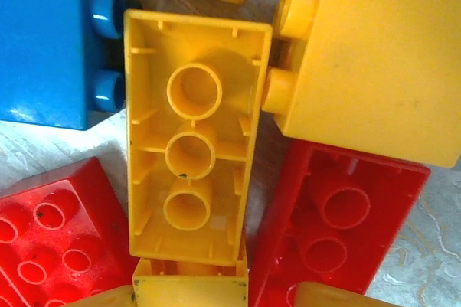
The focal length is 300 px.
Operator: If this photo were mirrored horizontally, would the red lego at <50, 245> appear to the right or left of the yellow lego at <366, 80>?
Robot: Right
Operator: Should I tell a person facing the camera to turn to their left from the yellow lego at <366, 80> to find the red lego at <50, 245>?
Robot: No
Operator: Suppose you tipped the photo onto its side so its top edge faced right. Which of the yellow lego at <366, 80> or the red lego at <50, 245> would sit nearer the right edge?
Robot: The yellow lego
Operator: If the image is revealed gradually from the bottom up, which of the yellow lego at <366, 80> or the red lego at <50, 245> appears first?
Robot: The red lego
